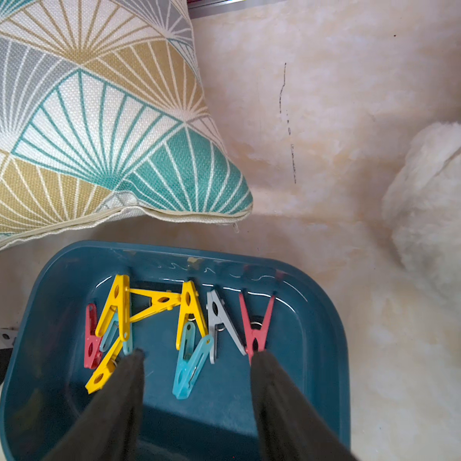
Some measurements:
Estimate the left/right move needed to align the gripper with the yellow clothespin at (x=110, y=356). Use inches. Lining my fingers up with the yellow clothespin at (x=110, y=356) takes a sideways move of 3.2in left.
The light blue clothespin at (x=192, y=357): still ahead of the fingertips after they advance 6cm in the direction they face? yes
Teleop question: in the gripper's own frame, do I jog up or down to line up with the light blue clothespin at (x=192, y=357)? To aim directly at the light blue clothespin at (x=192, y=357), the end effector must shift, in its own frame, down.
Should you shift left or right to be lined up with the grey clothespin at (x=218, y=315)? The side of the gripper that the grey clothespin at (x=218, y=315) is on is the right.
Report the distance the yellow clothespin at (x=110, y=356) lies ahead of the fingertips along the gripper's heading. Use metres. The fingertips would draw level with the yellow clothespin at (x=110, y=356) after a forward move of 0.105m.
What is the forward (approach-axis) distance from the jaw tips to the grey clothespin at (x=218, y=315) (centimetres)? The along-axis distance from the fingertips to the grey clothespin at (x=218, y=315) works out to 11.1cm.
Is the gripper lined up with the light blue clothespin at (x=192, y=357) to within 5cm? no
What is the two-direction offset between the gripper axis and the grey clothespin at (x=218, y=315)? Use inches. The sideways and vertical offset from the gripper's axis to the grey clothespin at (x=218, y=315) is 0.8in right and 3.2in down.
